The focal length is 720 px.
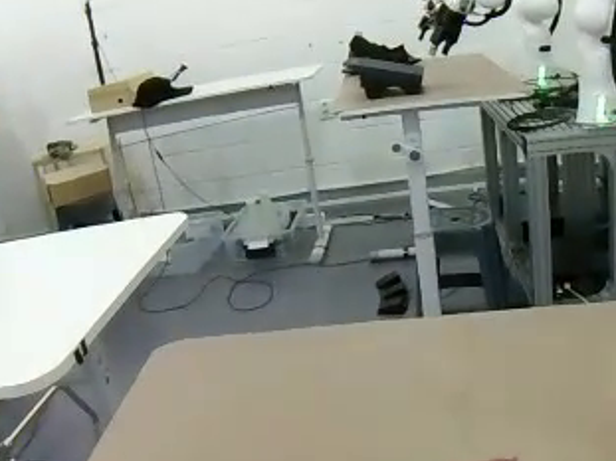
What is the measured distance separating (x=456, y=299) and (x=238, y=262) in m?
1.33

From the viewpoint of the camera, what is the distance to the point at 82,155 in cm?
413.3

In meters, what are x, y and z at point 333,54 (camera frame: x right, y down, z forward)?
(0.140, -1.019, 4.063)

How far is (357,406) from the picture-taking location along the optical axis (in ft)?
1.93

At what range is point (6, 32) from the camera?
409.6 centimetres

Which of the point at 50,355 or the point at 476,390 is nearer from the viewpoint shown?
the point at 476,390

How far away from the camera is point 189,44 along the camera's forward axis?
13.441 ft

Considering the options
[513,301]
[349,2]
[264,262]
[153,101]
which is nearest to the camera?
[513,301]

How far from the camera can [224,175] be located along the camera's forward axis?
4.25 metres

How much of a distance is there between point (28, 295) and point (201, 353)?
399 mm

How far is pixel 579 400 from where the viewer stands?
21.43 inches

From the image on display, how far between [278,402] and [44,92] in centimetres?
408.4

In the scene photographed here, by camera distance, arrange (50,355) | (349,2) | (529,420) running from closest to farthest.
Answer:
(529,420)
(50,355)
(349,2)

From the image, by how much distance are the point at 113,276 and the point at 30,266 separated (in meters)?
0.22

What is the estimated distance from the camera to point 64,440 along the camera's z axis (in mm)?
2372

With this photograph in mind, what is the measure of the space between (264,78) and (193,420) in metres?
2.90

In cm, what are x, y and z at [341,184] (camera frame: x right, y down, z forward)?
(19.6, -27.1, 422.5)

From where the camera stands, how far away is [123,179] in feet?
13.11

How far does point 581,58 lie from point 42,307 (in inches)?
73.72

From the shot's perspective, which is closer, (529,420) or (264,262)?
(529,420)

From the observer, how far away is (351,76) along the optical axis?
7.967 ft

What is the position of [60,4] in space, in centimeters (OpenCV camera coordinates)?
(-148.2, -138.9, 403.5)

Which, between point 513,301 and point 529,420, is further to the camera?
point 513,301
